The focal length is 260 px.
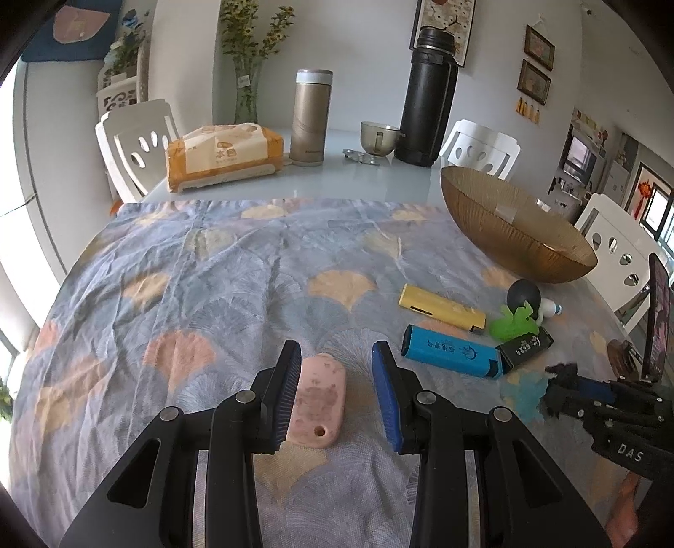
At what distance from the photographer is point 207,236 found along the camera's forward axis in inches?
9.84

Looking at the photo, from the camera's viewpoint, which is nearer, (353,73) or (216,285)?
(216,285)

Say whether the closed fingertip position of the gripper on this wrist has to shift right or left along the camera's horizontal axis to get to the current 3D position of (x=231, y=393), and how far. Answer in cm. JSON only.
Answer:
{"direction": "left", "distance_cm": 6.1}

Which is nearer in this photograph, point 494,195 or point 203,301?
point 203,301

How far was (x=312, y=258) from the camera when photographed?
9.67 inches

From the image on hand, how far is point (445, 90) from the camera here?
1.462 feet

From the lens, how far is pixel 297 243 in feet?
0.85

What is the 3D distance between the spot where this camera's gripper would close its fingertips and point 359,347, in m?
0.05

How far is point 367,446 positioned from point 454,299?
160 millimetres

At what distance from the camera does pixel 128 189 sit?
390 millimetres

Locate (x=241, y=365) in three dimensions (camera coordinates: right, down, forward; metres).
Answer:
(-0.060, 0.053, 0.153)

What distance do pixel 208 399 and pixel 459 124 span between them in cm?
113.7

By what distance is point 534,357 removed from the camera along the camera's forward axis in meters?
0.18

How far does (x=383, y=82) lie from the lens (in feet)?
2.59

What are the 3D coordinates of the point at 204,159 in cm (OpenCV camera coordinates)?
(-19.9, -18.6, 33.0)

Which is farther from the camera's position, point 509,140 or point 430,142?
point 509,140

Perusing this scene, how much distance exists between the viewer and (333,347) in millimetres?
174

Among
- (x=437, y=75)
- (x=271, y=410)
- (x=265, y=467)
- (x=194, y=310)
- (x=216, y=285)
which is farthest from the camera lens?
(x=437, y=75)

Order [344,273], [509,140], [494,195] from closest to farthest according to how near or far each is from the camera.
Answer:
1. [344,273]
2. [494,195]
3. [509,140]

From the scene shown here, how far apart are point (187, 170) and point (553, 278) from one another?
51.4 centimetres

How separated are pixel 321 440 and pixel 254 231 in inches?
8.50

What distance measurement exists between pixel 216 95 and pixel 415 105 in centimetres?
61.4

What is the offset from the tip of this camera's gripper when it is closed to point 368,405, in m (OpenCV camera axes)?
(0.021, 0.041, 0.014)

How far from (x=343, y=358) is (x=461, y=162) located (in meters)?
0.95

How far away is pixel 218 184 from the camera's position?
365 mm

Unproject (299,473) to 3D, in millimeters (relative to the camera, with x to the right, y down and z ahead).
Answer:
(-18, 100, 108)

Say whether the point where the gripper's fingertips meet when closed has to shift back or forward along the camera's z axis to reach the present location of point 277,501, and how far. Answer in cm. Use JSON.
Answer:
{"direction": "back", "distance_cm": 3.7}
